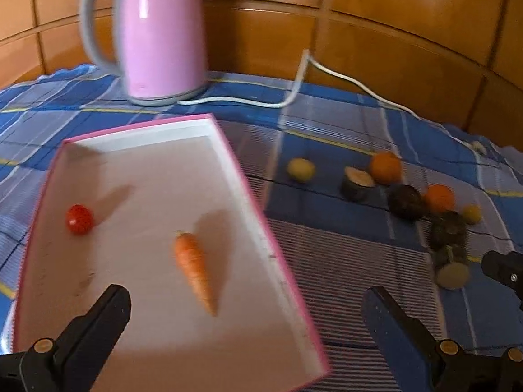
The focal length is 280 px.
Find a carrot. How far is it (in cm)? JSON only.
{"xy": [188, 253], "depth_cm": 18.3}
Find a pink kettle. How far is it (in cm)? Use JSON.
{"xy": [158, 34], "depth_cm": 32.1}
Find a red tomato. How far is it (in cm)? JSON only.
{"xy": [80, 221], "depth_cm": 20.1}
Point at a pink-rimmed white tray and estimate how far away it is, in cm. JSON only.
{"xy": [153, 180], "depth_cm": 26.4}
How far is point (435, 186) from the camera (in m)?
0.257
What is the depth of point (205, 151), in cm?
30.1
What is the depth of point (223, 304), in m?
0.177
